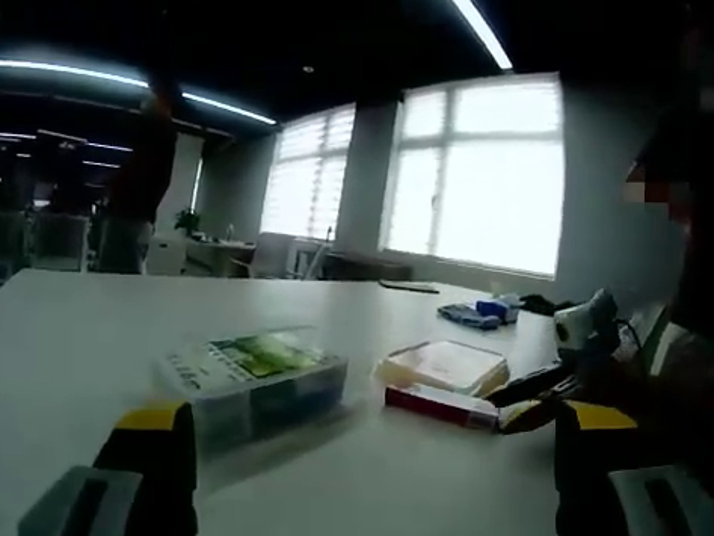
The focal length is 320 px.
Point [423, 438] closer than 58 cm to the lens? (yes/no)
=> yes
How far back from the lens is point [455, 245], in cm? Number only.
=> 277.6
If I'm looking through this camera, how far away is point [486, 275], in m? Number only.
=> 2.531
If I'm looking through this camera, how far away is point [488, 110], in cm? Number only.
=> 254.0
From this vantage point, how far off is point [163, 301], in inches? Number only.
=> 26.4
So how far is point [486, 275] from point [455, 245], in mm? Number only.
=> 418
